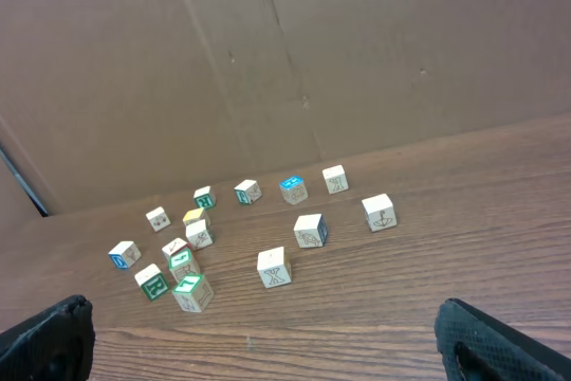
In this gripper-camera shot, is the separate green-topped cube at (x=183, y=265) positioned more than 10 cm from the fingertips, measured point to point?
yes
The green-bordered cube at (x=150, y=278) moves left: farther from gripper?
yes
